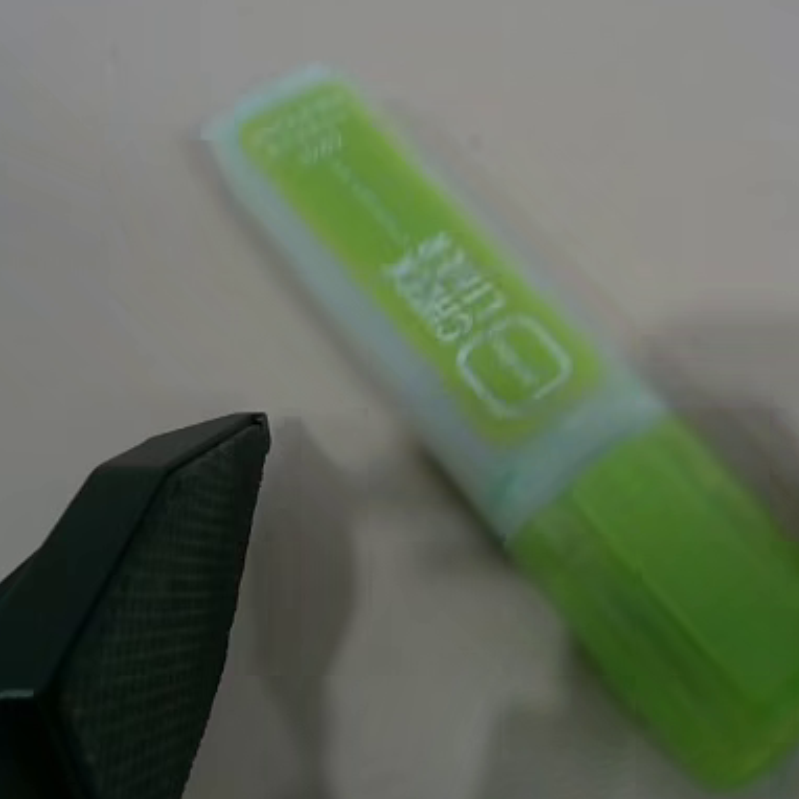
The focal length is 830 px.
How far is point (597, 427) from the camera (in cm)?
9.7
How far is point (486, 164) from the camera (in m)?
0.125
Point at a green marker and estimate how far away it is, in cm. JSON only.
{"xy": [708, 620], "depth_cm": 8.8}
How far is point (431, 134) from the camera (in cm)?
12.7
